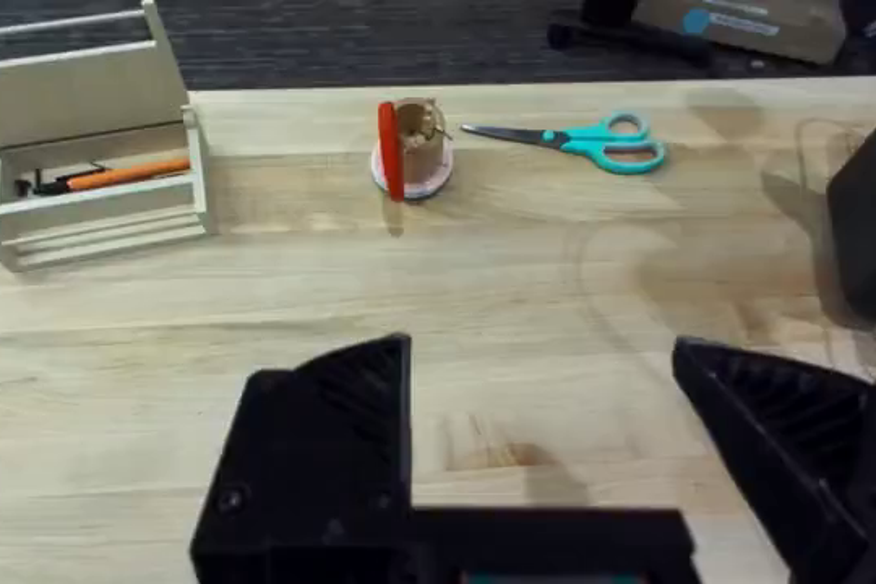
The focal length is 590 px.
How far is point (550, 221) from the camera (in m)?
0.577
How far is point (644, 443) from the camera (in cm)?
48.8
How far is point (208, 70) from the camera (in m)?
1.812
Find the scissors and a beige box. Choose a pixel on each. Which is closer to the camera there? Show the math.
Scissors: pixel (596, 140), depth ≈ 60.6 cm
Beige box: pixel (794, 30), depth ≈ 183.4 cm
Comparison: 60.6 < 183.4
Closer: scissors
